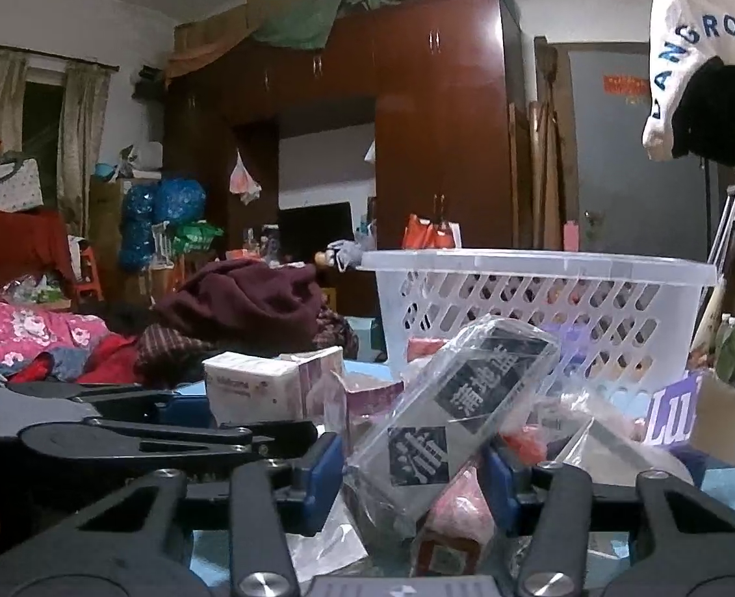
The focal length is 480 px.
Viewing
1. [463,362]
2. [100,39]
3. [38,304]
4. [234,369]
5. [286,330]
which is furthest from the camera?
[100,39]

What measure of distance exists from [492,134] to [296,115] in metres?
1.40

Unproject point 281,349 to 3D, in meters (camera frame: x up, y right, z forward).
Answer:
(-0.117, -0.201, 1.111)

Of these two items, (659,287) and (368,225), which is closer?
(659,287)

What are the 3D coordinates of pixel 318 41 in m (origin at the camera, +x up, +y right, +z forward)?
(1.659, -0.342, 2.808)

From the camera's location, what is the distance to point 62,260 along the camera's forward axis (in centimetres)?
292.3

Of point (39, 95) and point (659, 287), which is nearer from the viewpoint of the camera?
point (659, 287)

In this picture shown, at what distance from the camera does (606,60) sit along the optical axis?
233.6 cm

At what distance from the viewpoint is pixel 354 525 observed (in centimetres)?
17.3

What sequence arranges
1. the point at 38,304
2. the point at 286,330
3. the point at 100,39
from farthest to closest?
the point at 100,39, the point at 38,304, the point at 286,330

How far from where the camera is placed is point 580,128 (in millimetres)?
2469

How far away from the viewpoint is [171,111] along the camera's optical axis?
3.54 metres

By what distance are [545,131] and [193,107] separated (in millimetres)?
2571

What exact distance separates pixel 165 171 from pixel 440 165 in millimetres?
2325

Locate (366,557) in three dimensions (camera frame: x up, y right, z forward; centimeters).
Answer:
(-9.3, -0.2, 15.7)

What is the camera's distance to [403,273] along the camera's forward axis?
0.38 metres

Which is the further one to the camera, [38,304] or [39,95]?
[39,95]

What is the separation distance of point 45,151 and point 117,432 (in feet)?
13.04

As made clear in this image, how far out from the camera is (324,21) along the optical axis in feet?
9.11

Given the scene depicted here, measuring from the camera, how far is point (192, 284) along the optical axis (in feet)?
4.26

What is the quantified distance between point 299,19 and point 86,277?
2.41m

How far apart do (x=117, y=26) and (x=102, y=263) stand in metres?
2.10

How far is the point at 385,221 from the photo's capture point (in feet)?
9.01
